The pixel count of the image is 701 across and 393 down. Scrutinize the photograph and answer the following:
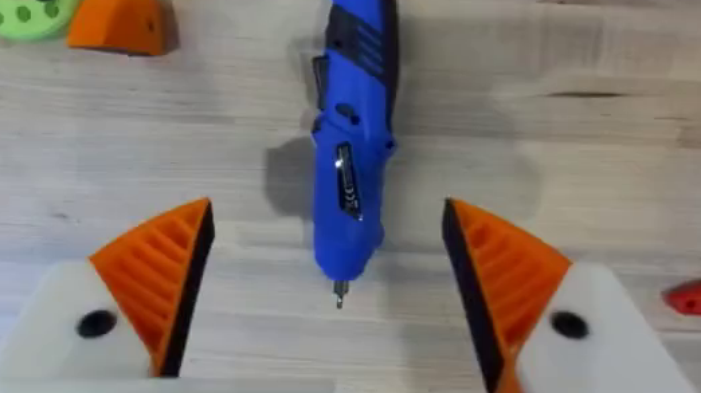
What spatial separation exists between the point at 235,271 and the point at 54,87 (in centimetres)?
18.4

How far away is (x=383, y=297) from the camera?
1.237ft

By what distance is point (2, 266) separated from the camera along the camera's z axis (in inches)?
14.46

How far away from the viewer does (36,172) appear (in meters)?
0.35

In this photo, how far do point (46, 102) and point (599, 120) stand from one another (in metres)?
0.39

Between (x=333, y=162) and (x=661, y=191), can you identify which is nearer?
(x=333, y=162)

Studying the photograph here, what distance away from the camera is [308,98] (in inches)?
13.43

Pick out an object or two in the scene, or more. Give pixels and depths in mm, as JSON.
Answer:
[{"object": "blue screwdriver", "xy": [348, 134], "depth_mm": 307}]

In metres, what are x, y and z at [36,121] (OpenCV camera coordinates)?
(-0.225, -0.054, 0.342)

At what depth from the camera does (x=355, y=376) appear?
393mm

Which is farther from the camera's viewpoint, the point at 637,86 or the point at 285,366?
the point at 285,366

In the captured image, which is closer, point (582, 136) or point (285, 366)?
point (582, 136)

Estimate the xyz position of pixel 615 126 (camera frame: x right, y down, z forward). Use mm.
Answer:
(183, -49, 349)

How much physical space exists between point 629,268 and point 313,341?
0.797 ft

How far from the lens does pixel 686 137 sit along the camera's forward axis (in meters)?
0.35

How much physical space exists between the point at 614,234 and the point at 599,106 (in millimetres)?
94

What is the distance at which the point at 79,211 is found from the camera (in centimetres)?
35.8

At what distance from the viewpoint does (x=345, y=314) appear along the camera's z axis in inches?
14.97
